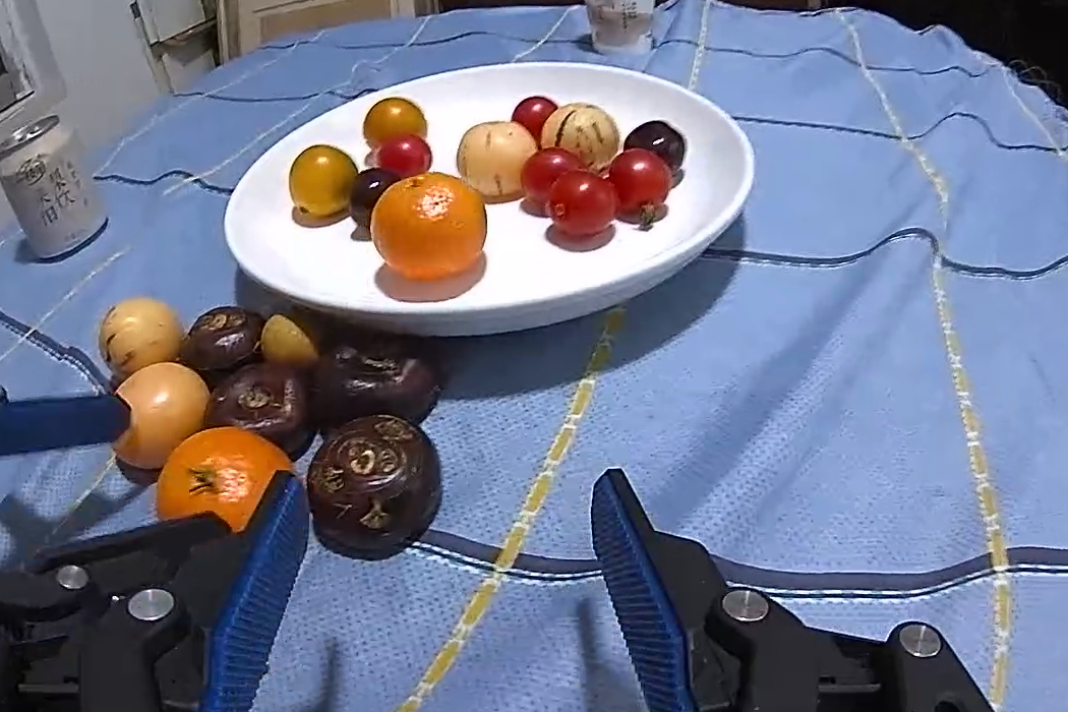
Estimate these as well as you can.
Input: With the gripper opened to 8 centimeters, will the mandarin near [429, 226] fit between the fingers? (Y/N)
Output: Y
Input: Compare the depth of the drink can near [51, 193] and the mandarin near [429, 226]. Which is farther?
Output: the drink can
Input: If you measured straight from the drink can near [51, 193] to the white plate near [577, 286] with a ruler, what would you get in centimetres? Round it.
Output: 36 centimeters
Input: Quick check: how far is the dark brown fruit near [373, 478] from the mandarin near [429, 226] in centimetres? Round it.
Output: 10 centimeters
